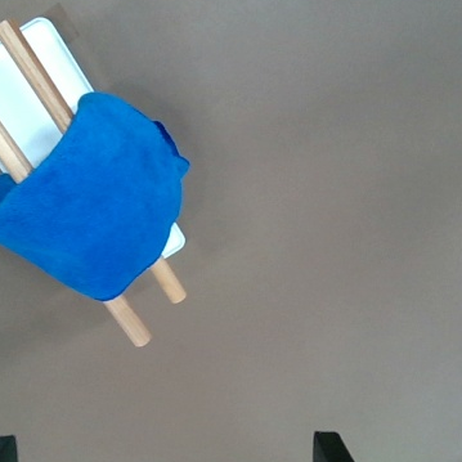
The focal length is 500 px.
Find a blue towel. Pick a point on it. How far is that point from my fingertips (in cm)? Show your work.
Where the fingertips would meet: at (168, 442), depth ≈ 16.4 cm
Blue towel: at (90, 216), depth ≈ 33.8 cm
Forward = object depth - fingertip depth = 33.8 - 16.4 = 17.4 cm
Right of the fingertips ≈ -6.3 cm
Down from the fingertips ≈ -8.7 cm
Straight-line distance = √(forward² + right² + down²) = √(17.4² + (-6.3)² + (-8.7)²) = 20.4 cm
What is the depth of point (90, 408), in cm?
54.6
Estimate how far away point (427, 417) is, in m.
0.68
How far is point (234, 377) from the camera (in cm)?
57.9
